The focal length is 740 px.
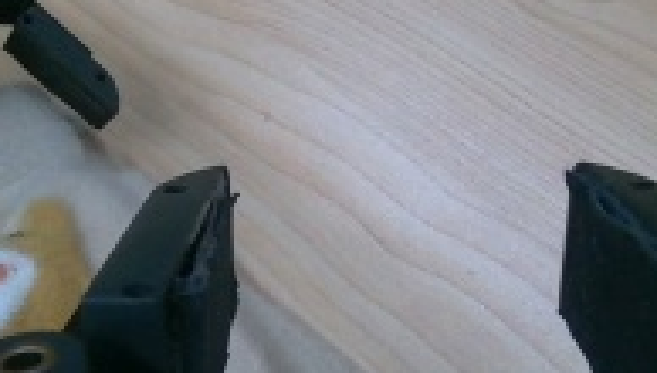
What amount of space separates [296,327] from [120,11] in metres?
0.162

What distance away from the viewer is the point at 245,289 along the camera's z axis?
222 mm

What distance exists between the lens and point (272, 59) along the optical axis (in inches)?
10.85

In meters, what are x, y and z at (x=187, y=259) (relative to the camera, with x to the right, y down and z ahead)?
(-0.015, 0.008, 0.081)

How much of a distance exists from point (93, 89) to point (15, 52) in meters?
0.026

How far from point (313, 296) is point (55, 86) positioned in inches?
4.13

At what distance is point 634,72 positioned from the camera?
0.248 metres

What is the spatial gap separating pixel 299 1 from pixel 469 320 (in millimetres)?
146

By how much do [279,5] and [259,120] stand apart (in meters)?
0.057

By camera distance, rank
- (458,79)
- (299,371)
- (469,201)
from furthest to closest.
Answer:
(458,79) → (469,201) → (299,371)

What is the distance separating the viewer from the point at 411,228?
0.749 ft

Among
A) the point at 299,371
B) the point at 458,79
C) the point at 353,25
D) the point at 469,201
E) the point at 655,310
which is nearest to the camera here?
the point at 655,310

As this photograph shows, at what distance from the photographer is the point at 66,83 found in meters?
0.232

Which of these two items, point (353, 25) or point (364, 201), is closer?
point (364, 201)

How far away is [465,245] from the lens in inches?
8.77

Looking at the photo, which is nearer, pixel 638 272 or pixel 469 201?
pixel 638 272

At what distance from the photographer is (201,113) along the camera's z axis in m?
0.266

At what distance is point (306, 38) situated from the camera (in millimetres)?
279

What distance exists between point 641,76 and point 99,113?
0.180 metres

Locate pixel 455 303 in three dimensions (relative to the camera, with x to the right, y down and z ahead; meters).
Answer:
(0.037, 0.034, 0.213)

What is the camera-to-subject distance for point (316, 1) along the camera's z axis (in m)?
0.288

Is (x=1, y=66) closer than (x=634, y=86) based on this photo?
No

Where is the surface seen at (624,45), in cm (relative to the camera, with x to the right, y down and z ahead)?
(10.4, -4.9, 25.4)
